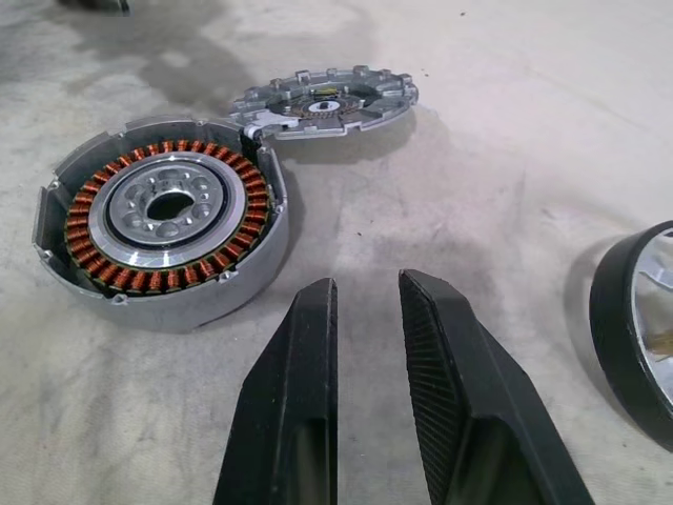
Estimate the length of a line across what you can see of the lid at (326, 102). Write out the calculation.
True size: about 8.7 cm
Edge pixels: (231, 111), (417, 94)
Apparent size = sqrt((417 - 231)^2 + (111 - 94)^2) = 187 px
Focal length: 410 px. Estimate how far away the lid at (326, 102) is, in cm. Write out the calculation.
Depth = focal length * true size / apparent size = 410 * 8.7 / 187 = 19.1 cm
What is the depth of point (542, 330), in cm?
15.9
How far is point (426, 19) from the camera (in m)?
0.284
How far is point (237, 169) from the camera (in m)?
0.169
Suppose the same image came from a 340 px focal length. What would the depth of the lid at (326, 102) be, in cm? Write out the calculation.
Depth = focal length * true size / apparent size = 340 * 8.7 / 187 = 15.8 cm
